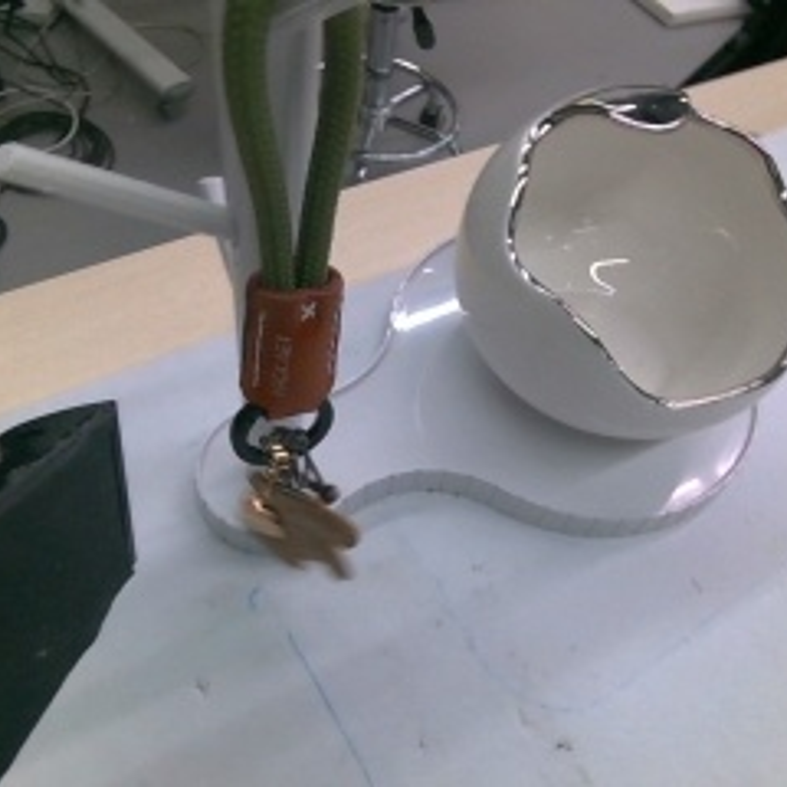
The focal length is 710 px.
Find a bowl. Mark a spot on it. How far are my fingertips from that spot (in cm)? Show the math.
Where the fingertips would meet: at (457, 440), depth ≈ 11.4 cm
Bowl: at (641, 263), depth ≈ 31.4 cm
Forward = object depth − fingertip depth = 31.4 − 11.4 = 20.0 cm
Right of the fingertips ≈ 9.8 cm
Down from the fingertips ≈ -6.5 cm
Distance = √(forward² + right² + down²) = √(20.0² + 9.8² + (-6.5)²) = 23.2 cm
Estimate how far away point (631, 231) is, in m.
0.312
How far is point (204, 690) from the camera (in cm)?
23.4
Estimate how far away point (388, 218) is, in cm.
40.6
